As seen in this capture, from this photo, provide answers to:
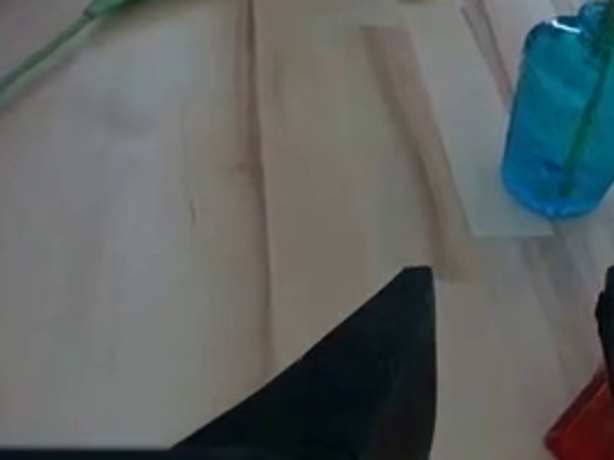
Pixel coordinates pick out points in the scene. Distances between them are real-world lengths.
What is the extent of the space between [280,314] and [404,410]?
23.1 cm

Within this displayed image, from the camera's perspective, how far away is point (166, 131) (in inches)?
14.65

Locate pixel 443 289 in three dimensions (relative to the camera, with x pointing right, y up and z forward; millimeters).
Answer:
(59, -26, 317)

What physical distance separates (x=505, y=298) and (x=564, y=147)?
0.243ft

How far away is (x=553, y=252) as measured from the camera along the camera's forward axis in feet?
1.10

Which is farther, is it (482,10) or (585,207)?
(482,10)

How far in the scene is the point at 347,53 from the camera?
0.43m

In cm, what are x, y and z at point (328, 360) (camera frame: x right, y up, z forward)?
(0.2, -1.3, 7.5)

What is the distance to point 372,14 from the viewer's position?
45.9cm

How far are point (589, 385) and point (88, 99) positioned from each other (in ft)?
0.88

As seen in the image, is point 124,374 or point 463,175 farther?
point 463,175

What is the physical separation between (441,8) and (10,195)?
281mm

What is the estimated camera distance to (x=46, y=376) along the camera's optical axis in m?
0.28

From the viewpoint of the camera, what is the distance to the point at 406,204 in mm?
349

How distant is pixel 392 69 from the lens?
0.42 m

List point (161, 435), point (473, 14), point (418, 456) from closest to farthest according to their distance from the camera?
point (418, 456) < point (161, 435) < point (473, 14)

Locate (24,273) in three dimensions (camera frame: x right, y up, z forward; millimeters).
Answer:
(-105, -16, 312)

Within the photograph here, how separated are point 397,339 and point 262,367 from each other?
21.5 centimetres

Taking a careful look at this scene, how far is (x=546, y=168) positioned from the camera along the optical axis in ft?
1.10

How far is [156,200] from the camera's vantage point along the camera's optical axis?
342mm

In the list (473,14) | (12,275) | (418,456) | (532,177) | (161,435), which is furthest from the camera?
(473,14)

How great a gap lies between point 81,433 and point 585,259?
21.8 cm

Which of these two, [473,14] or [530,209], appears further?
[473,14]
